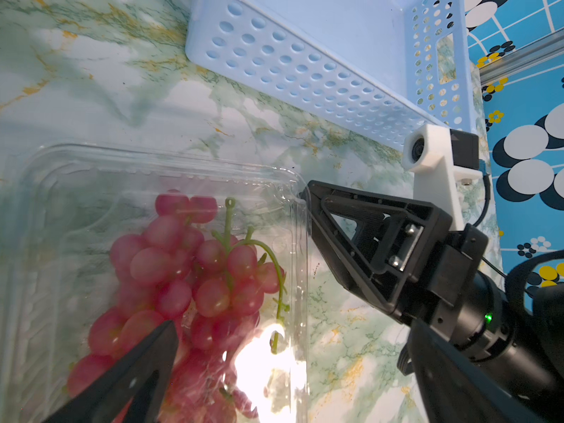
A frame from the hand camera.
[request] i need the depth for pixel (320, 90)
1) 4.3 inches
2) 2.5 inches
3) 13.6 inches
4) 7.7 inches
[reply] 4
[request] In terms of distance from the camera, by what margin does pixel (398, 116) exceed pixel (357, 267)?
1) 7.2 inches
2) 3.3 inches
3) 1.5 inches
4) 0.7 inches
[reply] 2
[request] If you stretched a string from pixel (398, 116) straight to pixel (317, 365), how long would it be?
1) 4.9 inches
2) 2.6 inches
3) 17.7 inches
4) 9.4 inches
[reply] 4
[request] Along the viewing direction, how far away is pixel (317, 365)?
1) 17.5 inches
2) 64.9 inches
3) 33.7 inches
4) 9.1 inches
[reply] 4
